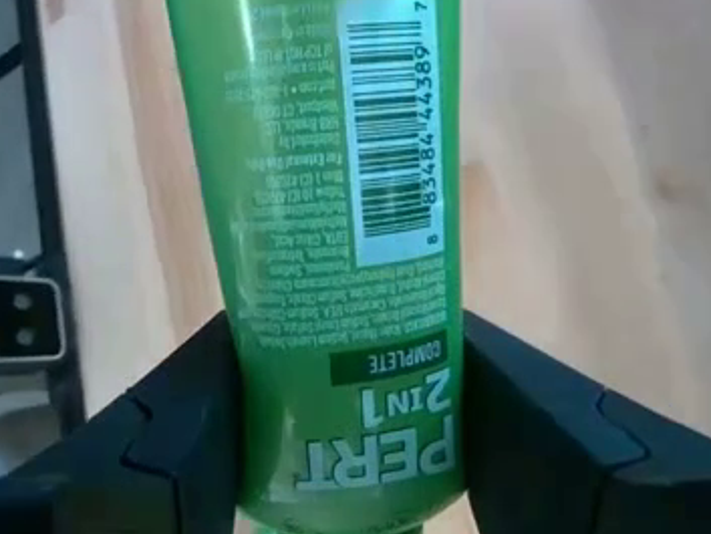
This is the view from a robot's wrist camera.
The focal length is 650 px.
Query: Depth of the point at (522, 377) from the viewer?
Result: 81 millimetres
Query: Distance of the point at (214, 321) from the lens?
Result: 98 millimetres
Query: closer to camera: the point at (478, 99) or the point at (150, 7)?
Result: The point at (478, 99)
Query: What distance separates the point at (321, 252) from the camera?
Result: 76 millimetres
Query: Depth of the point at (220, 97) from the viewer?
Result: 75 millimetres
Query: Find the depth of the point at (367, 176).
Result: 75 millimetres
